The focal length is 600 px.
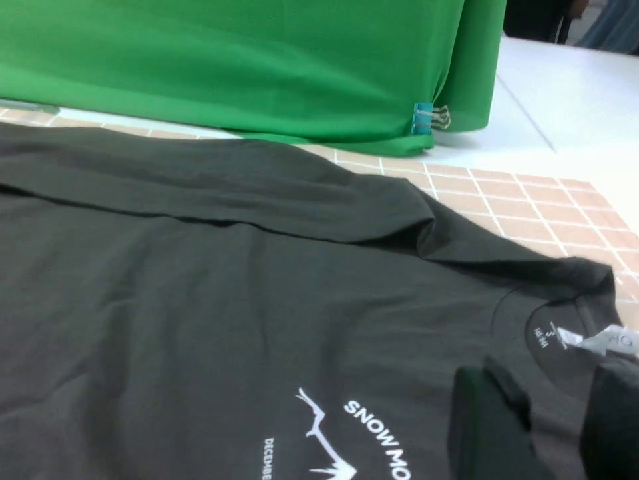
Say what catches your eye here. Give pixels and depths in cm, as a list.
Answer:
- shirt (148, 279): 40.4 cm

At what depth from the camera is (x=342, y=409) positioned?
0.334 metres

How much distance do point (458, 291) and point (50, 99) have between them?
446mm

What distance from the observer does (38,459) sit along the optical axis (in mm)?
280

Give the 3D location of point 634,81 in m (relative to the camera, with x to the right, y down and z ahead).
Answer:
(0.498, -0.251, 0.963)

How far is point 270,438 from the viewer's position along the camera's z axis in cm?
31.0

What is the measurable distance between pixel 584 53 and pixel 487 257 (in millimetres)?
793

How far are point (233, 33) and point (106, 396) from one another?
37.6 centimetres

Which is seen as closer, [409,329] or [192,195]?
[409,329]

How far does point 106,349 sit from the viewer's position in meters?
0.345

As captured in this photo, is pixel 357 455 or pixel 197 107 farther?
pixel 197 107

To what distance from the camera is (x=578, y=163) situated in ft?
2.121

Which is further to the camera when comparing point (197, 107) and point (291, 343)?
point (197, 107)

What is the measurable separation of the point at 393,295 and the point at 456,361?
7.0 centimetres

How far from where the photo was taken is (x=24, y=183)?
47.7 centimetres

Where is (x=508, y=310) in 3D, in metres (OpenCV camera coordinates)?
(0.133, 0.050, 0.425)

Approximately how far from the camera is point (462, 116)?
59.2 cm

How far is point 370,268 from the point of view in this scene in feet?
1.482
